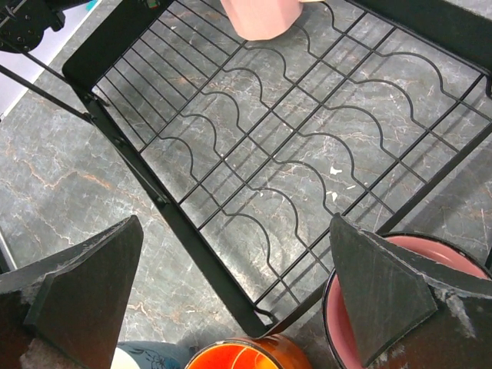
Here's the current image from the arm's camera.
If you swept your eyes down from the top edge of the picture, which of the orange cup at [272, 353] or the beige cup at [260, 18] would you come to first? the beige cup
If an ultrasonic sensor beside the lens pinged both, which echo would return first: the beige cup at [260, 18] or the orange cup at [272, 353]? the orange cup
